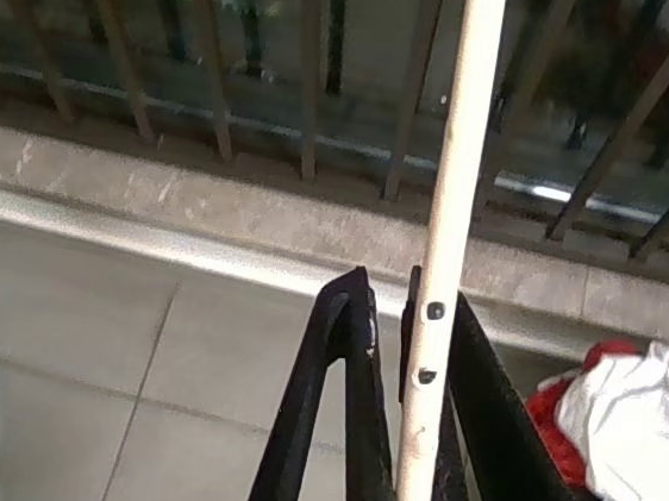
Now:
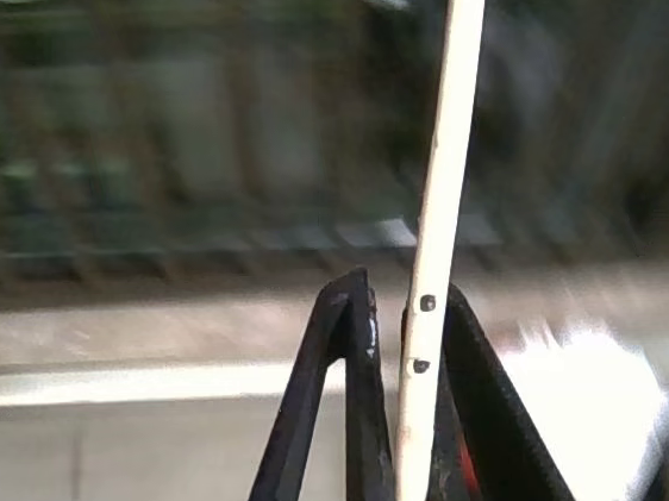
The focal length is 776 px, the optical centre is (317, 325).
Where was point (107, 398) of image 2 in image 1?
[209, 266]
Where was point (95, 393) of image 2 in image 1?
[199, 258]
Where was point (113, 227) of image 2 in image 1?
[261, 104]
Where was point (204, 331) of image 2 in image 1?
[321, 232]
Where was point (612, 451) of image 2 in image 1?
out of view
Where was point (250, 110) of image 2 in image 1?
[441, 22]
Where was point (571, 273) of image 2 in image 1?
out of view
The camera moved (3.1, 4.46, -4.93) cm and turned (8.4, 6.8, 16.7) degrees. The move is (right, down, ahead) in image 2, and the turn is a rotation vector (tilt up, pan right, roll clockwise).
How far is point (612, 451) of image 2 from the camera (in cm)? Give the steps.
In image 1: out of view, so can't triangulate
Depth by eye ~ 102.9 cm
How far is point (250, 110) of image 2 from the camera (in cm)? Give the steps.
In image 1: (441, 22)
Lens distortion: small
With the camera's turn undone = (441, 22) rotated by (-8.4, -6.8, -16.7) degrees = (274, 138)
Shift in y = 138 - 110 = 28 px
Pixels from centre = 138 - 325 = -187 px
Depth = (focal length * move down - pixels from centre * move ahead) / shift = (776 * 4.46 - (-187) * (-4.93)) / 28 = (3460.96 - 921.91) / 28 = 2539.05 / 28 = 90.7 cm
